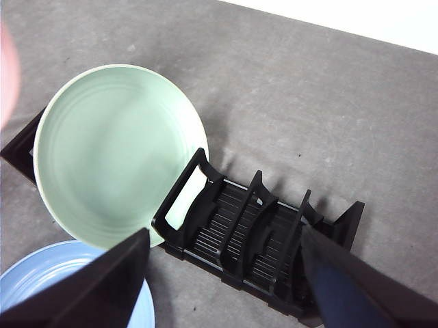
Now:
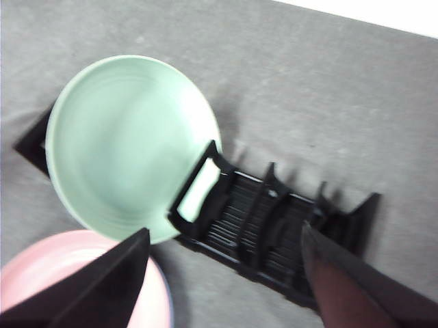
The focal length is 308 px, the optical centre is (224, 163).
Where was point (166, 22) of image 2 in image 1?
[158, 31]
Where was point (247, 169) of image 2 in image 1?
[235, 177]
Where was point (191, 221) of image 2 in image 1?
[178, 228]
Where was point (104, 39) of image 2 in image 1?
[96, 46]
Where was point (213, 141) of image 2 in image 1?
[202, 149]
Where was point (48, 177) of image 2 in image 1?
[34, 183]
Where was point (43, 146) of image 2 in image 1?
[31, 153]
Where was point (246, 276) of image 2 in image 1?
[230, 284]
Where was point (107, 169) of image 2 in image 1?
[94, 177]
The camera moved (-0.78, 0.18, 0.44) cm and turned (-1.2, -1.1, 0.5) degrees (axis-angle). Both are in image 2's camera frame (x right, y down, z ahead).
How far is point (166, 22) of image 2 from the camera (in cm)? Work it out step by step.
In image 1: (158, 31)
Lens distortion: small
Corrected for the turn = (158, 31) rotated by (1.2, 1.1, -0.5) degrees = (162, 24)
Disparity in x = 162 - 166 = -4 px, too small to triangulate
Estimated depth ≈ 60.9 cm
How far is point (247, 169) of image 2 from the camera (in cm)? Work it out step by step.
In image 1: (235, 177)
Lens distortion: small
Corrected for the turn = (235, 177) rotated by (1.2, 1.1, -0.5) degrees = (241, 170)
Disparity in x = 241 - 247 = -6 px, too small to triangulate
Estimated depth ≈ 42.4 cm
